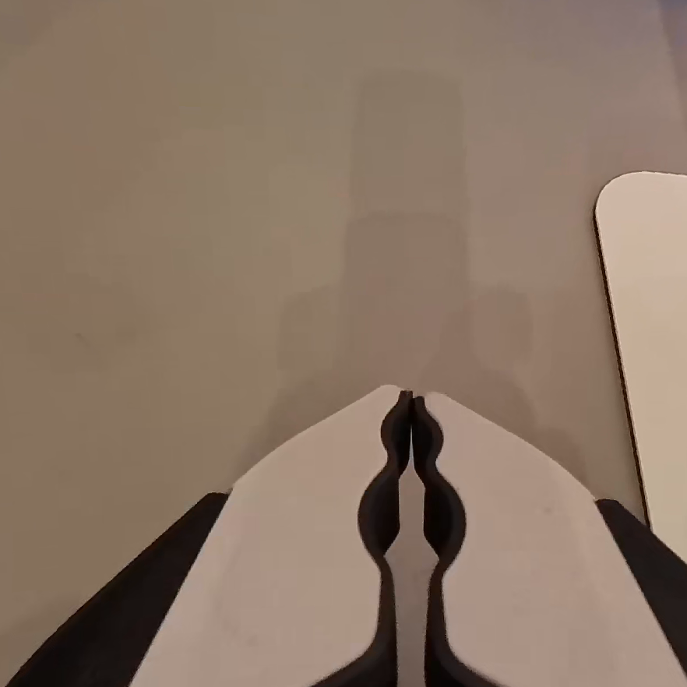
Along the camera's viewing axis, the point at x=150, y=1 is 338 mm out.
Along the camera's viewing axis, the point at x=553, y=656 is 65 mm out.
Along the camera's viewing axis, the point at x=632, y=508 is 202 mm out.
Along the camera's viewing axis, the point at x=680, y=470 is 207 mm out.
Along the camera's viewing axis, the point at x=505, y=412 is 222 mm out.
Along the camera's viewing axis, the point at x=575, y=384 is 229 mm out.
